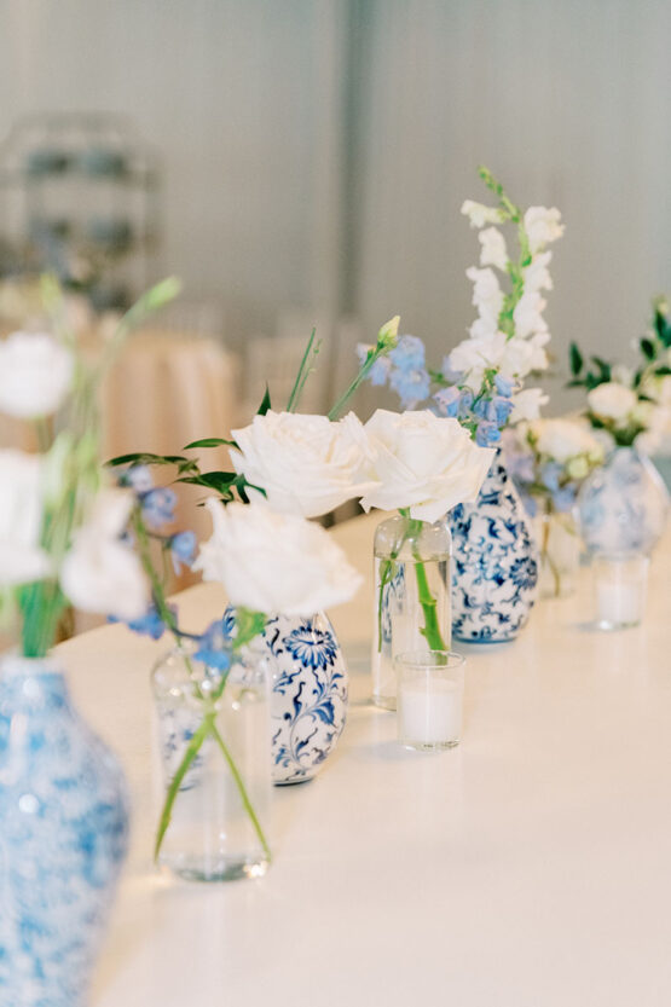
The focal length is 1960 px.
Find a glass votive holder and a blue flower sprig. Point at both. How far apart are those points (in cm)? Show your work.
Glass votive holder: pixel (429, 699), depth ~ 129.9 cm
Blue flower sprig: pixel (180, 557), depth ~ 102.3 cm
Difference across the image ~ 17.6 cm
Depth difference = 129.9 - 102.3 = 27.6 cm
Straight-line distance = sqrt(difference across the image**2 + depth difference**2) = sqrt(17.6**2 + 27.6**2) = 32.7 cm
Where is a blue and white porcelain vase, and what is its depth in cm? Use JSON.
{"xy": [290, 698], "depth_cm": 120.0}
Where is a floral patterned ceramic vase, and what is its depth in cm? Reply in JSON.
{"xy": [491, 562], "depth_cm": 159.6}
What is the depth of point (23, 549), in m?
0.86
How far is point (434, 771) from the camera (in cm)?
126.7
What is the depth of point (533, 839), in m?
1.16
